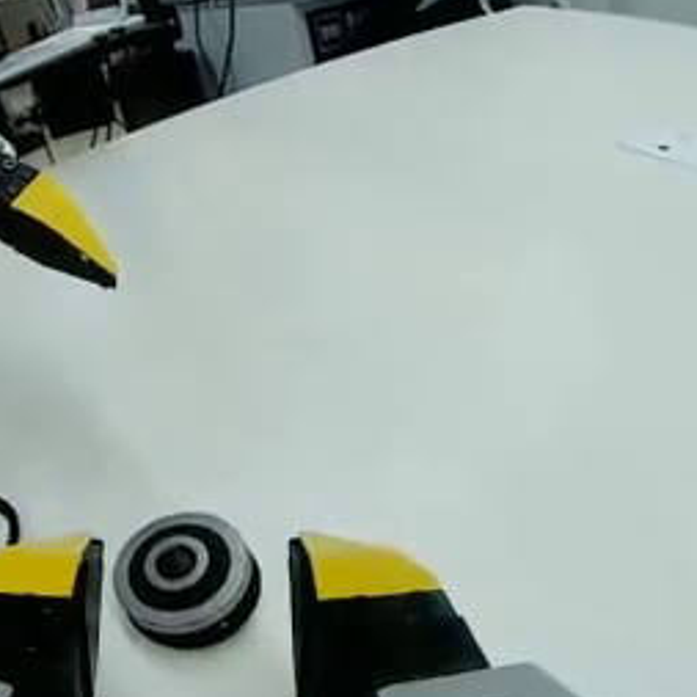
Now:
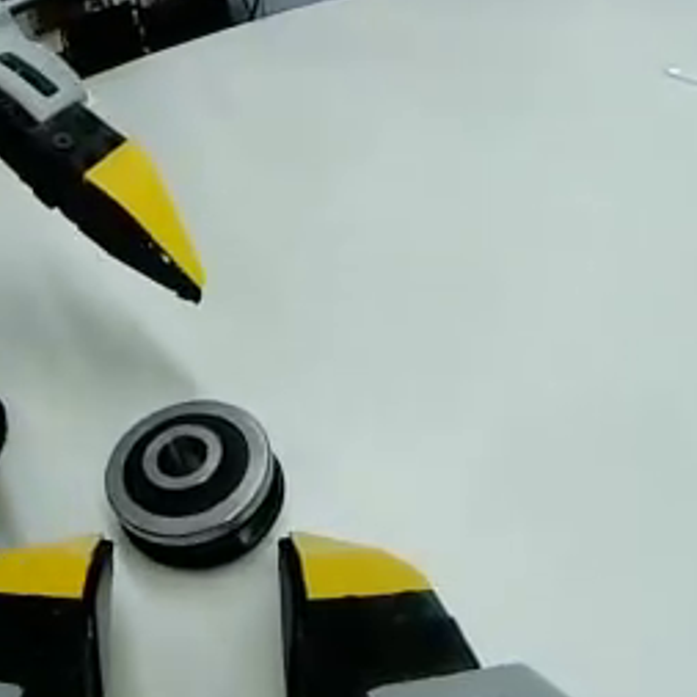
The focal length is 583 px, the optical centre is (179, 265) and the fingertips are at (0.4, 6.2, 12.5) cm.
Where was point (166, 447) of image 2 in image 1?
[163, 555]
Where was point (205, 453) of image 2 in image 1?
[195, 559]
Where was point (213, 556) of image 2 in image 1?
[207, 639]
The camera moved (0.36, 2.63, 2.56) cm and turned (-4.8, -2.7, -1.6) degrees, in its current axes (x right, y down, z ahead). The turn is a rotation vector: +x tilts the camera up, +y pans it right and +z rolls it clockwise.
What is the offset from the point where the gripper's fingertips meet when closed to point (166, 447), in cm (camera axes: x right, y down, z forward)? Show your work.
In image 1: (163, 555)
Lens distortion: too large to triangulate
Depth by eye ≈ 13.7 cm
Right of the camera = (x − centre x) × depth / focal length = (166 − 179) × 13.7 / 583 = -0.3 cm
Down from the camera = (y − centre y) × depth / focal length = (447 − 265) × 13.7 / 583 = 4.3 cm
From the fingertips = (right, down, depth) − fingertips = (-0.3, 4.3, 13.7) − (0.4, 6.2, 12.5) = (-0.7, -1.9, 1.2) cm
Would the fingertips close on that exact spot? maybe
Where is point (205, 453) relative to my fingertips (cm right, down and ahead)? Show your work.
In image 1: (195, 559)
Lens distortion: too large to triangulate
Depth by eye ≈ 13.5 cm
Right of the camera = (x − centre x) × depth / focal length = (205 − 179) × 13.5 / 583 = 0.6 cm
Down from the camera = (y − centre y) × depth / focal length = (453 − 265) × 13.5 / 583 = 4.4 cm
From the fingertips = (right, down, depth) − fingertips = (0.6, 4.4, 13.5) − (0.4, 6.2, 12.5) = (0.2, -1.8, 1.0) cm
Would the fingertips close on that exact spot? maybe
